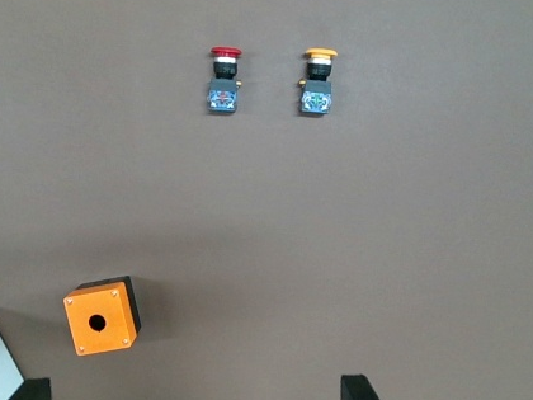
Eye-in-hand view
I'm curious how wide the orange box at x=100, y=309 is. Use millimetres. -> 87mm
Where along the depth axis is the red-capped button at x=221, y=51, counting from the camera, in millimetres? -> 596mm
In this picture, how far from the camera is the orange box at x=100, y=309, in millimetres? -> 611mm
